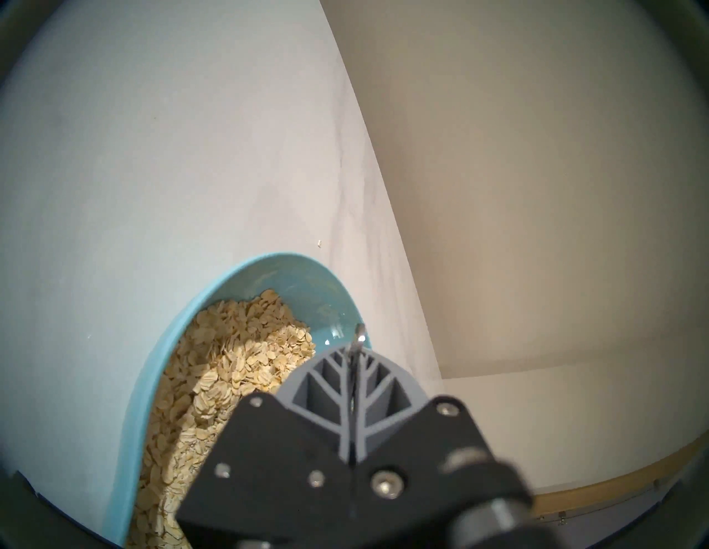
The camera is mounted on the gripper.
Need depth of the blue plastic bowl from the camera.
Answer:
about 19.7 centimetres
